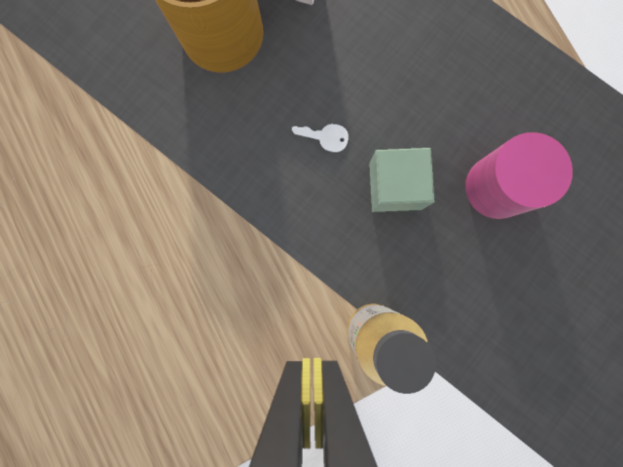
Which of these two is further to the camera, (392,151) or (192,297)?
(192,297)

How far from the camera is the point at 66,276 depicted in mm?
347

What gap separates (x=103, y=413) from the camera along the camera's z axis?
0.336 m

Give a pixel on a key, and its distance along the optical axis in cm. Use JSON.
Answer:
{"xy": [326, 136], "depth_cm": 35.2}

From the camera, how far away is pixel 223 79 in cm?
36.1

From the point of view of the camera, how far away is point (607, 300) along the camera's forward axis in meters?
0.340

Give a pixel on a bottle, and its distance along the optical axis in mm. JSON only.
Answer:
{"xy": [391, 348], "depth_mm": 217}

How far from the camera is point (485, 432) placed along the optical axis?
1187 millimetres

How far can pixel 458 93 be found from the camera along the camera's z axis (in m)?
0.357

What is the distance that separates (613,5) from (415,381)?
5.184 ft

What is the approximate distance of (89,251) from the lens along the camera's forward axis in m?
0.349

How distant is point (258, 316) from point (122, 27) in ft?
0.885

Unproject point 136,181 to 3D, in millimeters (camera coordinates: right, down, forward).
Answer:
(-143, -43, 354)

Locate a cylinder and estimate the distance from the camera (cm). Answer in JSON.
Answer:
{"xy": [520, 176], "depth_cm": 29.0}

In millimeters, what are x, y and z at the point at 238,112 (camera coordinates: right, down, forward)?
(-61, -101, 358)

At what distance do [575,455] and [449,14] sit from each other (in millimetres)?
367

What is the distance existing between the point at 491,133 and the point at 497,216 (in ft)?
0.232

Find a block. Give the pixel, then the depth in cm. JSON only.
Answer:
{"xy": [401, 179], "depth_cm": 31.0}

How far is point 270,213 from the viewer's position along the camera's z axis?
0.349 metres

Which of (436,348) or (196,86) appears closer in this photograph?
(436,348)
